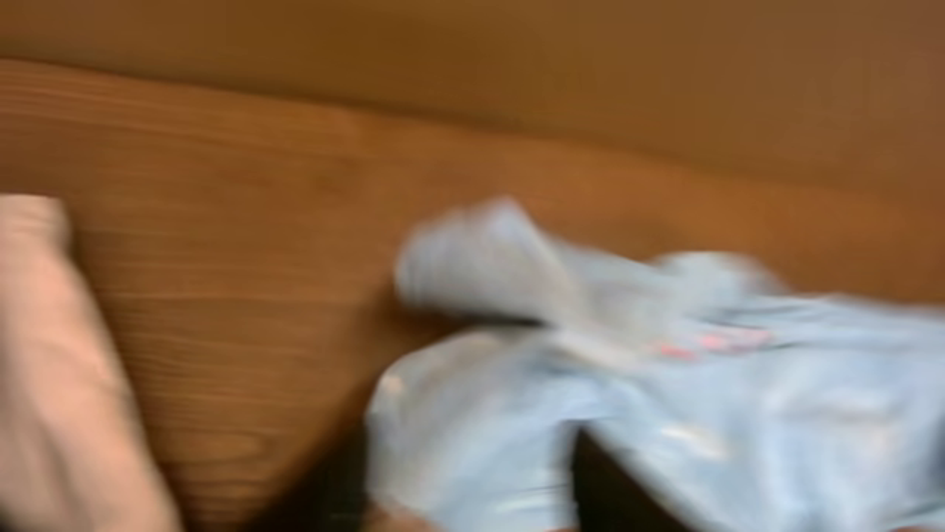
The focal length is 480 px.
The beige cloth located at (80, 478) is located 24.7 cm from the end effector's fingertips.
